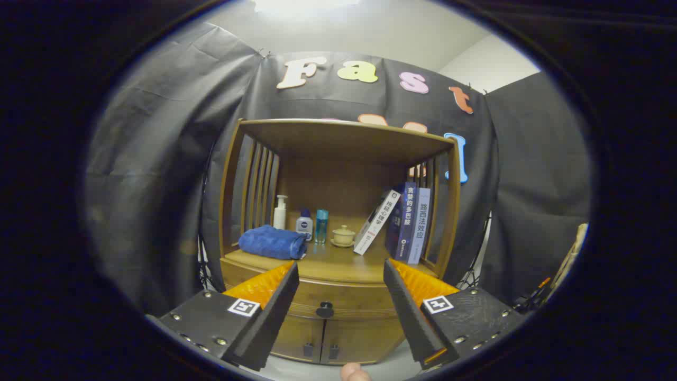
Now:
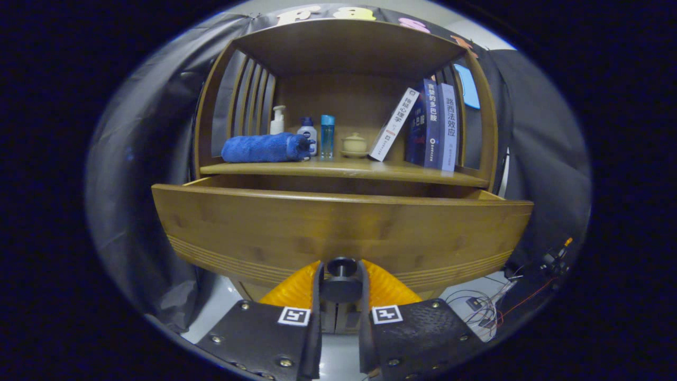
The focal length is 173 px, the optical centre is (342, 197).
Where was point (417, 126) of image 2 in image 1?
[395, 225]
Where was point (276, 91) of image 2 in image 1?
[280, 171]
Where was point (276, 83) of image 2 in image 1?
[279, 163]
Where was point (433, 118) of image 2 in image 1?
[407, 222]
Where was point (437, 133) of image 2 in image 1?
[408, 235]
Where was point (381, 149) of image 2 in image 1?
[362, 246]
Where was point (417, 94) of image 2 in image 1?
[398, 196]
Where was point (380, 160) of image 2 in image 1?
[361, 254]
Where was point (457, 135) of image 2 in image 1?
[424, 234]
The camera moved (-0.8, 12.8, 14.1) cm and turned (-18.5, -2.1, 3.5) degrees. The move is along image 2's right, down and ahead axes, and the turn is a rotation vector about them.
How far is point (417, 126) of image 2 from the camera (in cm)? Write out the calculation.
Same point in image 1: (395, 225)
Lens distortion: too large to triangulate
Depth by eye: about 39.5 cm
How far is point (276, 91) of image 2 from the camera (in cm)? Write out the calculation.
Same point in image 1: (280, 171)
Lens distortion: too large to triangulate
Depth by eye: about 48.9 cm
